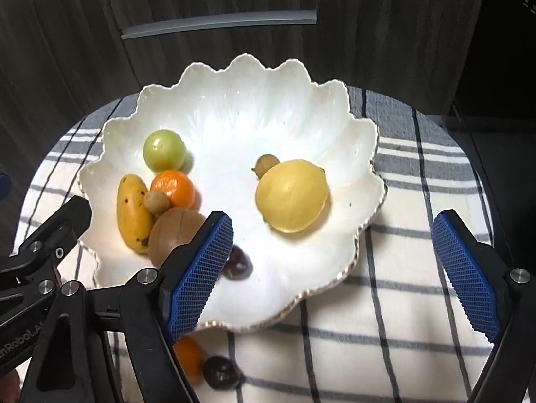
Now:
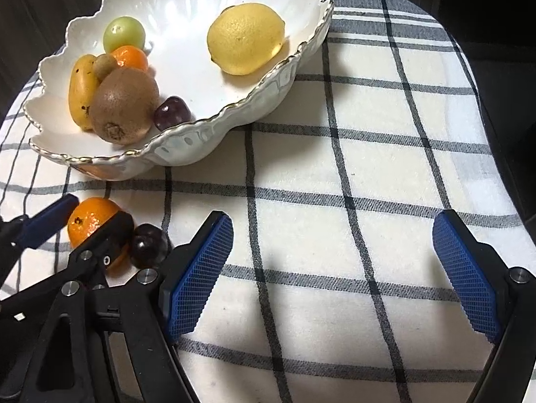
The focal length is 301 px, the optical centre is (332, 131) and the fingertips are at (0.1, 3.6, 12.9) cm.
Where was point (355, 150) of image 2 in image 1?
[390, 300]
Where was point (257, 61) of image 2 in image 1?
[305, 222]
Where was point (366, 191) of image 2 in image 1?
[397, 333]
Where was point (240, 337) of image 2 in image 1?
out of view
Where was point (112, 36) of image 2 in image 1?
[154, 154]
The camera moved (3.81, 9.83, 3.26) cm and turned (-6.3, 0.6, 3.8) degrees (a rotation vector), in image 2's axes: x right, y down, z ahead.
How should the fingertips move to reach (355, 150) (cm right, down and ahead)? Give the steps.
Match in image 1: (390, 300)
Lens distortion: too large to triangulate
Estimated depth ≈ 19.9 cm
Right of the camera = (x - centre x) × depth / focal length = (355 - 332) × 19.9 / 301 = 1.5 cm
Down from the camera = (y - centre y) × depth / focal length = (150 - 131) × 19.9 / 301 = 1.3 cm
From the fingertips = (right, down, depth) - fingertips = (1.5, 1.3, 19.9) - (0.1, 3.6, 12.9) = (1.4, -2.3, 7.0) cm
Between the fingers? no
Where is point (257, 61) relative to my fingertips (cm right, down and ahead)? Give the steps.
Match in image 1: (305, 222)
Lens distortion: small
Corrected for the turn = (305, 222) rotated by (6.3, -0.6, -3.8) degrees = (307, 189)
Shift in y = 189 - 61 = 128 px
Pixels from centre = 189 - 131 = 58 px
Depth = (focal length × move down - pixels from centre × move ahead) / shift = (301 × 9.83 - 58 × 3.26) / 128 = (2958.83 - 189.08) / 128 = 2769.75 / 128 = 21.6 cm
Right of the camera ≈ -5.6 cm
Down from the camera ≈ -5.2 cm
From the fingertips = (right, down, depth) - fingertips = (-5.6, -5.2, 21.6) - (0.1, 3.6, 12.9) = (-5.7, -8.8, 8.7) cm
Between the fingers? no
